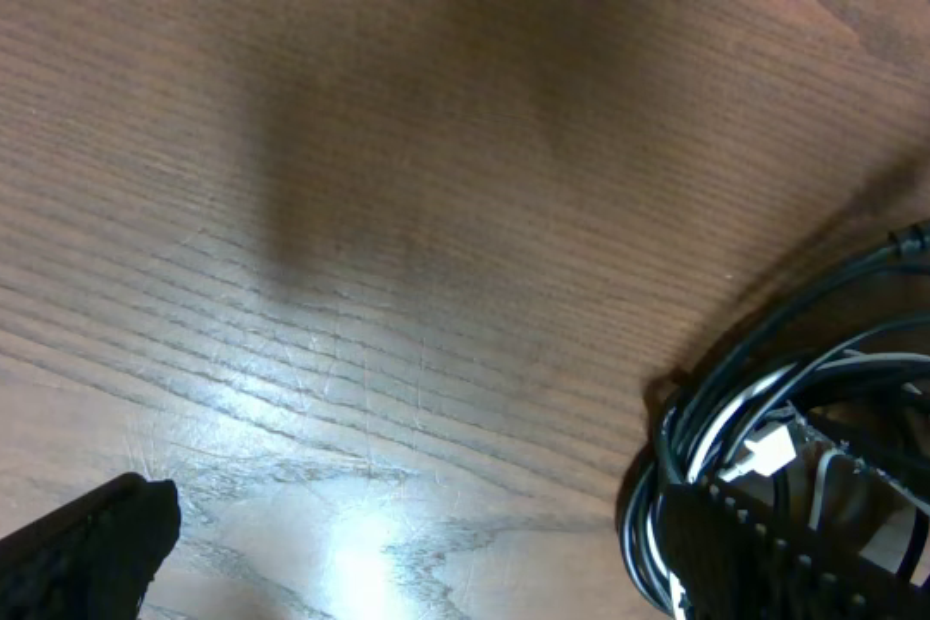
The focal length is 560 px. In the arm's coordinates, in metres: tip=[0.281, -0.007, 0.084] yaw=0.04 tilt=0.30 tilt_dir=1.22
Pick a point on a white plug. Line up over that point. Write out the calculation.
White plug: at (772, 448)
Going straight down, the gripper lands at: (385, 359)
Gap right in the picture ≈ 0.130 m
Gap up in the picture ≈ -0.028 m
Picture right, in the arm's axes = (cos(yaw), sin(yaw)) = (cos(0.04), sin(0.04)) = (0.999, 0.040)
Picture up, in the arm's axes = (-sin(yaw), cos(yaw)) = (-0.040, 0.999)
Move = gap right × picture right + gap up × picture up = 0.130 × (0.999, 0.040) + (-0.028) × (-0.040, 0.999) = (0.131, -0.023) m
New position = tip + move = (0.281, -0.007) + (0.131, -0.023) = (0.412, -0.030) m
Distance to move = √(0.131² + (-0.023)²) = 0.133 m
Lined up before the move (within 0.02 m)? 0.133 ≥ 0.02, so no
